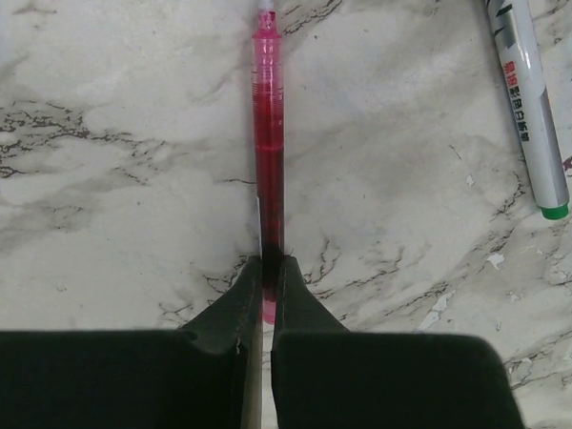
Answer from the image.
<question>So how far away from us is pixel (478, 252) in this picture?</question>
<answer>About 15.9 centimeters</answer>
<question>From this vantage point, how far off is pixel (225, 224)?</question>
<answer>About 14.4 centimeters</answer>
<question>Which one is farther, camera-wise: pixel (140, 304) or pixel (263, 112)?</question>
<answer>Pixel (140, 304)</answer>
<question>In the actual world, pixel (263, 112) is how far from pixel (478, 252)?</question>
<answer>About 11.0 centimeters</answer>
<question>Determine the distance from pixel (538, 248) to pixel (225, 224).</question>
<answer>About 13.5 centimeters</answer>
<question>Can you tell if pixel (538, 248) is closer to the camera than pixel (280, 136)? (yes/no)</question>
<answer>No</answer>
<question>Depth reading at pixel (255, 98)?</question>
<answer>About 11.8 centimeters</answer>
